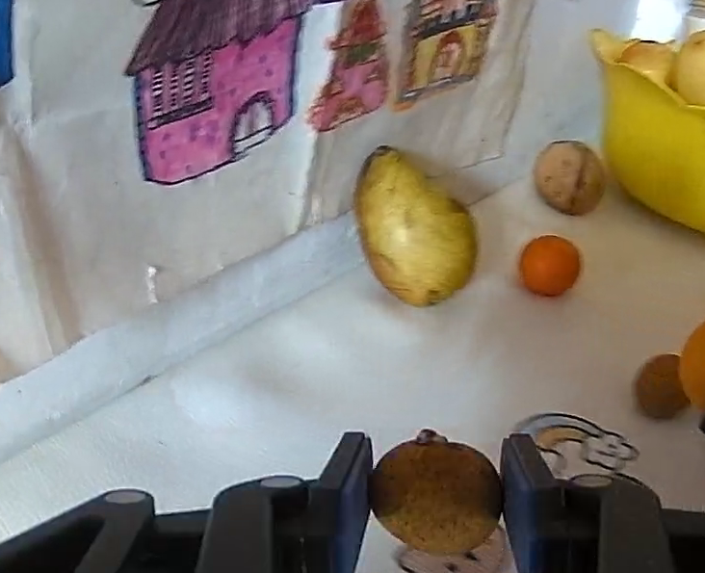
I want to know how far the small brown speckled round fruit @ (436, 483) is from the camera. Answer in millimetres. Answer in JSON.

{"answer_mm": 139}

What is the depth value of the yellow pear @ (415, 228) in millimetres? Answer in JSON.

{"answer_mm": 309}

Depth to the surface at (459, 435), please. Answer in millimetres. Answer in JSON.

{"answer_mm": 262}

depth from camera for the walnut-like ball @ (569, 177)
Answer in millimetres. Answer in JSON.

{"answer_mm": 429}

Work out which of the surface at (365, 192) and the surface at (585, 454) is closer to the camera. Answer in JSON.

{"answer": "surface at (585, 454)"}

